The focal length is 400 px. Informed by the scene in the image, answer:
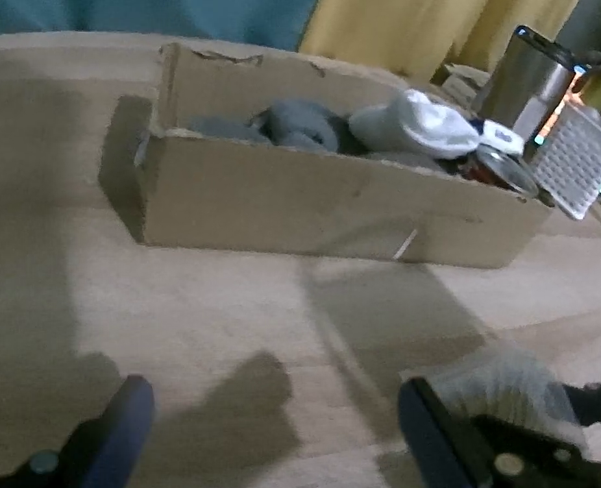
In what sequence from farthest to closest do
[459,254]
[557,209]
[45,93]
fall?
[557,209], [45,93], [459,254]

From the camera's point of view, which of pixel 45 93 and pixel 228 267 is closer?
pixel 228 267

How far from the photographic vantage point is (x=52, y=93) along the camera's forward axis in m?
0.27

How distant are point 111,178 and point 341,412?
18.2 centimetres

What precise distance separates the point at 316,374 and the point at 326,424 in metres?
0.02

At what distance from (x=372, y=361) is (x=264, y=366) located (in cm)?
5.5

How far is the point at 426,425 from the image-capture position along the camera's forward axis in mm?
92

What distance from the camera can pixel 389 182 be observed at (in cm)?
18.5

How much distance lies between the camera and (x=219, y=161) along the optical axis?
0.518 ft

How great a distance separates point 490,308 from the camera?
244 millimetres

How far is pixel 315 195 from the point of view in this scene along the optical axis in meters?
0.18

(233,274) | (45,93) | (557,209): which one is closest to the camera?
(233,274)

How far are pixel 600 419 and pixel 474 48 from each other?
65.6cm

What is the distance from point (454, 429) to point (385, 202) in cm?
13.0

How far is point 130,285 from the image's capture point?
0.17m

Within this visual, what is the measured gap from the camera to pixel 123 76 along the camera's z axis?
0.32m

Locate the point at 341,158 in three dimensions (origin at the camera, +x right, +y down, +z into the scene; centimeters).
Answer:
(1.8, -3.7, 16.9)

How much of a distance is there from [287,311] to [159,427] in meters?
0.08

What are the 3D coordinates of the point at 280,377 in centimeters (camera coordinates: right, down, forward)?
(-0.8, 5.7, 16.4)

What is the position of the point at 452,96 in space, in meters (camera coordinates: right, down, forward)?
(0.248, -0.243, 0.588)

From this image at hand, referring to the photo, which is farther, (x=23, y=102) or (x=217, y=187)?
(x=23, y=102)

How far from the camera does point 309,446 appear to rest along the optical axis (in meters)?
0.15
